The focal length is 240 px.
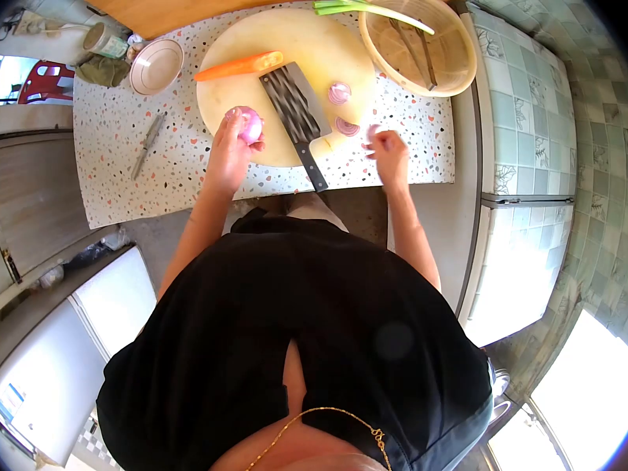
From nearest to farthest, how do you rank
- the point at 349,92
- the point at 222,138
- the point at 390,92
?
the point at 222,138, the point at 349,92, the point at 390,92

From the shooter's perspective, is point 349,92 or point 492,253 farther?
point 492,253

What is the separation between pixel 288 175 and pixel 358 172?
17.9 cm

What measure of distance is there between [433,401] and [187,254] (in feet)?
1.194

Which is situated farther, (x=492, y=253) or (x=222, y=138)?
(x=492, y=253)

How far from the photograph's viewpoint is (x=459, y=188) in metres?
0.639

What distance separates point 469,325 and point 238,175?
2.707 ft

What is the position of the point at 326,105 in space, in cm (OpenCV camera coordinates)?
(2.9, -28.4, 47.7)

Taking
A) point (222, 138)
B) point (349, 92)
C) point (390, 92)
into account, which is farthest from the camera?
point (390, 92)

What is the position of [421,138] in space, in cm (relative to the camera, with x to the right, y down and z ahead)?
(29.5, -26.5, 57.5)

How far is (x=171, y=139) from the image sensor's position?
0.516 meters

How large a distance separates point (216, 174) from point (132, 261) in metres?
1.252

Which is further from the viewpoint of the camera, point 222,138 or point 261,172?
point 261,172

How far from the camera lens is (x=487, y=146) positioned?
481mm

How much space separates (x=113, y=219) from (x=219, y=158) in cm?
55.1

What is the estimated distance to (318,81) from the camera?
45.7 centimetres

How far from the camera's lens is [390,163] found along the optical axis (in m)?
0.406

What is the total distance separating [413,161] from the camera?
1.955 feet

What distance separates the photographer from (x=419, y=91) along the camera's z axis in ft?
1.387

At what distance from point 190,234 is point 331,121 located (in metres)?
0.373

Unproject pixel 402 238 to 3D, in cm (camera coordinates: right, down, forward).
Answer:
(15.8, 0.5, 41.3)

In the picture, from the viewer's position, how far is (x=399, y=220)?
0.412 m

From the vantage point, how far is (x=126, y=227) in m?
1.243
